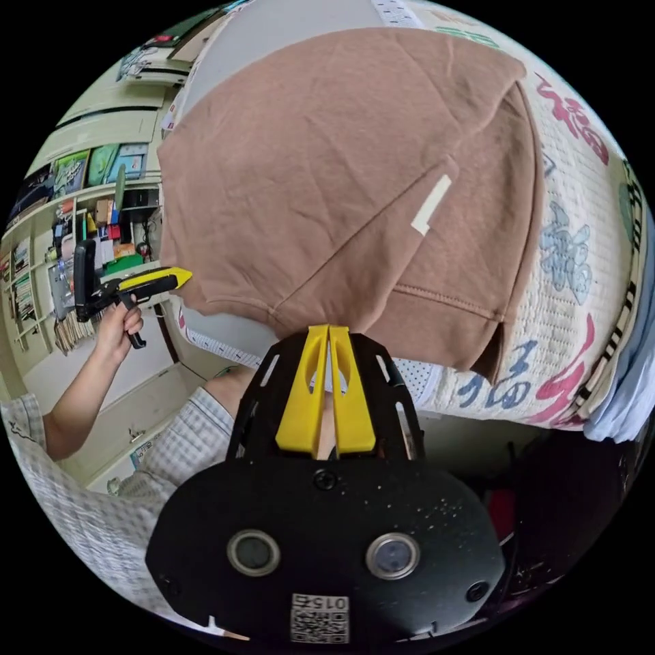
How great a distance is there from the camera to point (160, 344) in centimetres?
181.6

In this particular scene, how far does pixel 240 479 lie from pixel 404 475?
0.048m

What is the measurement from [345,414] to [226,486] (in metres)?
0.047

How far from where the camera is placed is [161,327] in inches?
70.81

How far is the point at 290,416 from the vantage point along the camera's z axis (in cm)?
6.7

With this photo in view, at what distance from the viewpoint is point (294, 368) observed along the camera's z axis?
8.7cm

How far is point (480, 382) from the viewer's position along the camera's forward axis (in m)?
0.159

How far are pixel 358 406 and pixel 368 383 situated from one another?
0.012m

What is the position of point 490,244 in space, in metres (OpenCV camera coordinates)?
(0.122, -0.067, 0.104)

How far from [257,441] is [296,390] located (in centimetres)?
2.6

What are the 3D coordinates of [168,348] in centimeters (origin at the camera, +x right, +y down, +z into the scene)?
(-204.7, 18.6, 193.9)

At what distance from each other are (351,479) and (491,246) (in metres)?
0.168

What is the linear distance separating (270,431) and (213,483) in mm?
27

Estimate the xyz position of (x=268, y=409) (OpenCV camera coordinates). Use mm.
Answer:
(-24, 30, 69)

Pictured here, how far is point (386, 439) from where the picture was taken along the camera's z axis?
59 millimetres

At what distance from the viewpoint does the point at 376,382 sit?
0.080m

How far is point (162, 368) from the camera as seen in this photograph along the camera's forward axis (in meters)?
1.850

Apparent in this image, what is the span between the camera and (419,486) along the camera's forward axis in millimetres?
41
